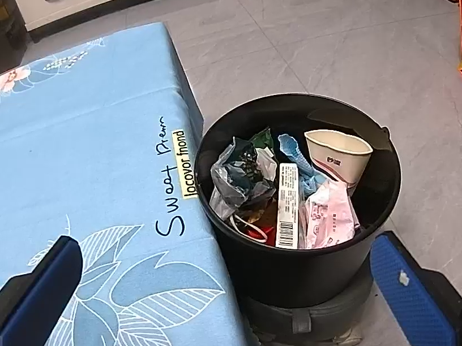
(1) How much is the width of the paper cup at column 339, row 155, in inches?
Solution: Side to side, the width of the paper cup at column 339, row 155 is about 2.1 in.
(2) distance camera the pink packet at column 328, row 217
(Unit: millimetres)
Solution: The estimated depth of the pink packet at column 328, row 217 from the camera is 380 mm.
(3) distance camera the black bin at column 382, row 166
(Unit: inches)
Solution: The estimated depth of the black bin at column 382, row 166 from the camera is 14.4 in.
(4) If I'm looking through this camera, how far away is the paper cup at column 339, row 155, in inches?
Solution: The z-distance from the camera to the paper cup at column 339, row 155 is 16.0 in.
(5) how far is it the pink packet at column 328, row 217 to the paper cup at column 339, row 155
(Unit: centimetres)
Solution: The segment joining the pink packet at column 328, row 217 and the paper cup at column 339, row 155 has a length of 7.7 cm.
